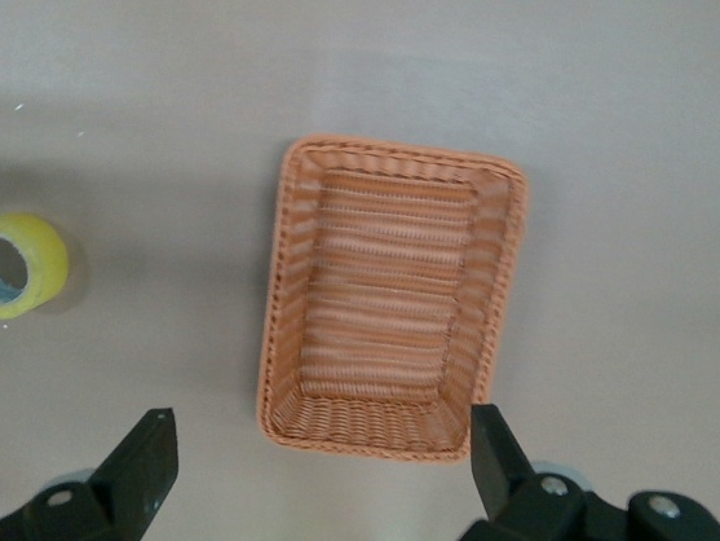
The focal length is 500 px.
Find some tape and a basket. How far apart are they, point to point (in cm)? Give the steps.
Tape: pixel (5, 265), depth ≈ 57.1 cm
Basket: pixel (398, 237), depth ≈ 56.4 cm
Difference across the image ≈ 45.3 cm
Depth difference = 57.1 − 56.4 = 0.7 cm
Straight-line distance = √(difference across the image² + depth difference²) = √(45.3² + 0.7²) = 45.3 cm
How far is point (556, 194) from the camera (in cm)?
55.7
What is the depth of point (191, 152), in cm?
54.9
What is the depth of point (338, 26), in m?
0.52
